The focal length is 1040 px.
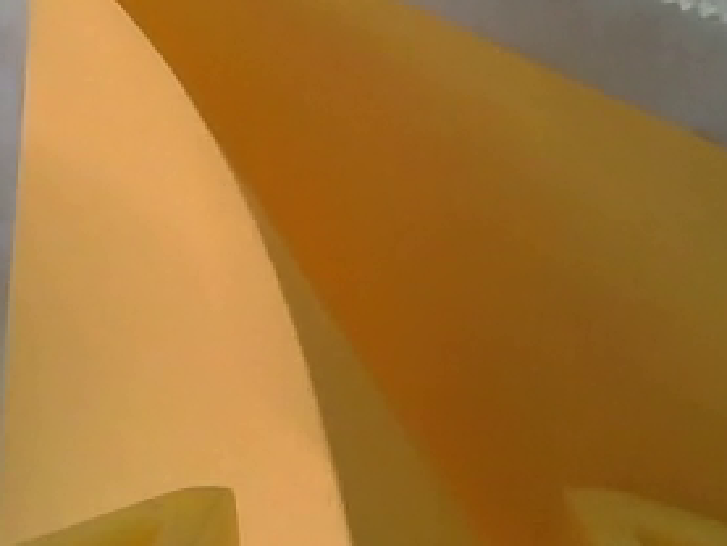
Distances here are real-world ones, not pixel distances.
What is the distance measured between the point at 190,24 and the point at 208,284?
3.1 cm

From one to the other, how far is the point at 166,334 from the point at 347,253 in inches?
1.38

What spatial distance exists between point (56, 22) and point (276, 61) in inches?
1.79

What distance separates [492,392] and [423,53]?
3.2cm

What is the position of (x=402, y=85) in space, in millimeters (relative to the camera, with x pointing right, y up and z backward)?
(4, 18, -98)

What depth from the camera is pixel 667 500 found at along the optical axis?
8.9 cm

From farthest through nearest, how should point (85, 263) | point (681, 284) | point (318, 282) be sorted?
point (85, 263) > point (318, 282) > point (681, 284)

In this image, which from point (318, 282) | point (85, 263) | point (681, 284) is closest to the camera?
point (681, 284)

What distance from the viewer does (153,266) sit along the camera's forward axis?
13.1 centimetres

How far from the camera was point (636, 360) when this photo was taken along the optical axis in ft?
0.291

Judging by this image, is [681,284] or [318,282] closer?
[681,284]

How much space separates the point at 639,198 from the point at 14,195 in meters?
0.101

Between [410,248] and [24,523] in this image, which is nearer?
[410,248]

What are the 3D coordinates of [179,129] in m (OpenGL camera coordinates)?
(-0.022, 0.017, -0.123)

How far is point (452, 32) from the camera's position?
0.315ft

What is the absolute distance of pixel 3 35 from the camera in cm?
15.0

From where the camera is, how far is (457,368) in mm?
100

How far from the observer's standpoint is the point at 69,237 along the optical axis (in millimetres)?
143

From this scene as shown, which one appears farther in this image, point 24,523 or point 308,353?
point 24,523

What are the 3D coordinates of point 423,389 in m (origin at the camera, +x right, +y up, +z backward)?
(0.006, -0.011, -0.103)

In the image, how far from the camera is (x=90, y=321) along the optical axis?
0.142 metres

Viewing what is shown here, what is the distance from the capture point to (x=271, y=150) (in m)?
0.109

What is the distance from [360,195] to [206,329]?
1.25 inches
